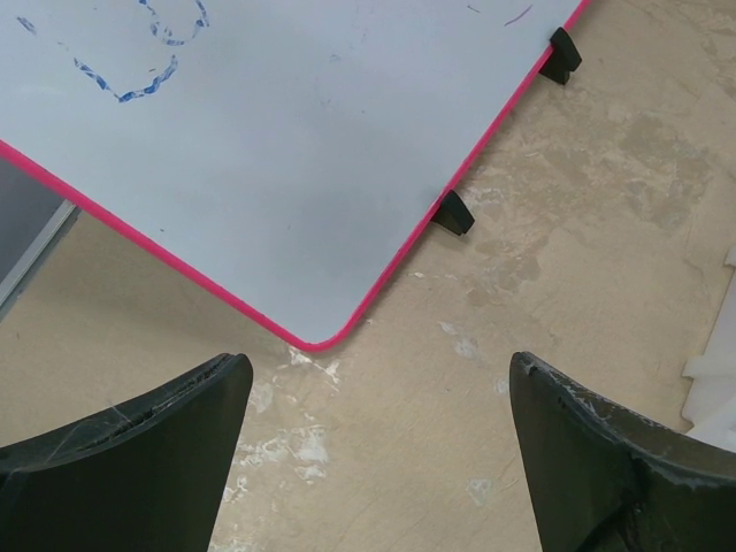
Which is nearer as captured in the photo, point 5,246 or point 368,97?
point 368,97

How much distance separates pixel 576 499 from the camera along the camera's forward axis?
9.1 centimetres

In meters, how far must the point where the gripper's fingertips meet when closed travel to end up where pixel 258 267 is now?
0.148

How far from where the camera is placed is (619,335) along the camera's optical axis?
0.330 m

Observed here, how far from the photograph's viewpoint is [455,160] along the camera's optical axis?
331 millimetres

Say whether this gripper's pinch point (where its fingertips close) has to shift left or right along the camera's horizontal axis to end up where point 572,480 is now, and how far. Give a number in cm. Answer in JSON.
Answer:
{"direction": "right", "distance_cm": 3.7}

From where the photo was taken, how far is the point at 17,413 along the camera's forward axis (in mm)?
337

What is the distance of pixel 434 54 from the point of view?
0.302 m

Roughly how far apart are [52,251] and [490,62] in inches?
13.60

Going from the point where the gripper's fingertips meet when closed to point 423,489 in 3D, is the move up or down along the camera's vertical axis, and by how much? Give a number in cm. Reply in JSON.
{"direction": "down", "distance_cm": 11.0}

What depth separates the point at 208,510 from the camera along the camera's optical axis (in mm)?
120

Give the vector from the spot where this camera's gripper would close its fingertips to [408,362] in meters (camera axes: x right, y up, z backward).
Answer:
(0.025, -0.032, -0.185)

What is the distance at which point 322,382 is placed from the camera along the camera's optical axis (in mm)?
332

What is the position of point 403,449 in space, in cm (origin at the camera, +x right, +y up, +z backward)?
(2.3, -11.3, -31.9)

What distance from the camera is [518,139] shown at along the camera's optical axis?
1.211 ft

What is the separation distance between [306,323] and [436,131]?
147mm

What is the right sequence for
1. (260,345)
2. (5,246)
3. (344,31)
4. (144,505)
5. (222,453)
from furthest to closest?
(5,246)
(260,345)
(344,31)
(222,453)
(144,505)

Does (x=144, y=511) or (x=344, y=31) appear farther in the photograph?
(x=344, y=31)

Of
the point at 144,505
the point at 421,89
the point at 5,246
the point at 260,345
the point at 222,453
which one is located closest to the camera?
the point at 144,505

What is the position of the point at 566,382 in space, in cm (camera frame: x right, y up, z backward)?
(4.6, -2.4, -11.0)

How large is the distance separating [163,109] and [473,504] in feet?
0.935

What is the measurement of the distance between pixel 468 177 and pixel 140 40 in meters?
0.225

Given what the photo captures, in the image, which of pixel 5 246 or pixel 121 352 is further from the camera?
pixel 5 246

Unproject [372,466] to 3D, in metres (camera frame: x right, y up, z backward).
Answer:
(0.003, -0.123, -0.318)

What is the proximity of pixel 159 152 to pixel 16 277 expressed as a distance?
22.0 cm

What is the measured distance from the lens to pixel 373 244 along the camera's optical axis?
314mm

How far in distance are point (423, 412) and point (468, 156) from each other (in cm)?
17.5
